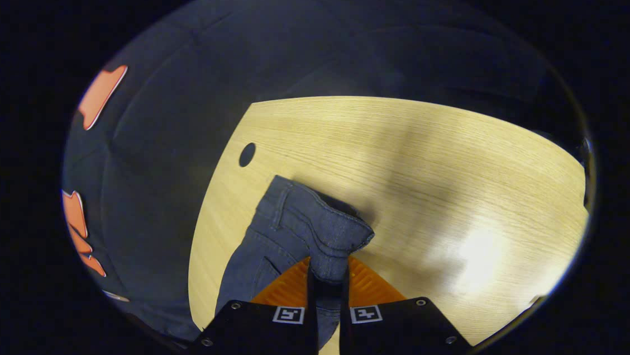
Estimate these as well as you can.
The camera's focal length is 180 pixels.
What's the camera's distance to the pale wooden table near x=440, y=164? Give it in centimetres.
12.7

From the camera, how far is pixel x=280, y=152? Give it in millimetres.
265

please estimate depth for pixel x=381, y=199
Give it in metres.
0.150

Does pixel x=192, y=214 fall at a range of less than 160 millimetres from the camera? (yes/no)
No

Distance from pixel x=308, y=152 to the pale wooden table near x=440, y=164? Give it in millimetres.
157

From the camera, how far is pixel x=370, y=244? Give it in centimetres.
14.0

